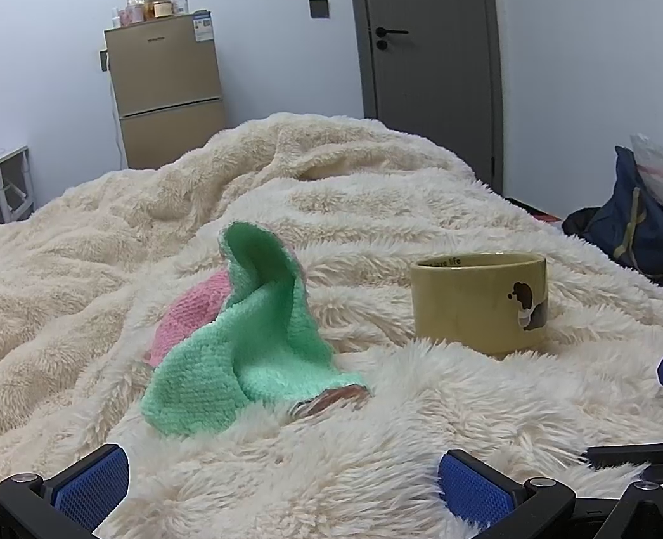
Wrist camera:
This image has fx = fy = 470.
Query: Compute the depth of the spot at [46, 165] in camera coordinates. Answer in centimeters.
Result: ~179.3 centimeters
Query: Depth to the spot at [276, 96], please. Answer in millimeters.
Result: ~2054 millimeters
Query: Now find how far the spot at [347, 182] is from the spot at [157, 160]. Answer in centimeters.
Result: ~134.3 centimeters
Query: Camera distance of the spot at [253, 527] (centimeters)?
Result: ~11.8 centimeters
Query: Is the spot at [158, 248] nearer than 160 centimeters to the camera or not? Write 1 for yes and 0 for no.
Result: 1
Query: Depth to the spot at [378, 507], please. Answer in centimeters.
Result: ~12.1 centimeters
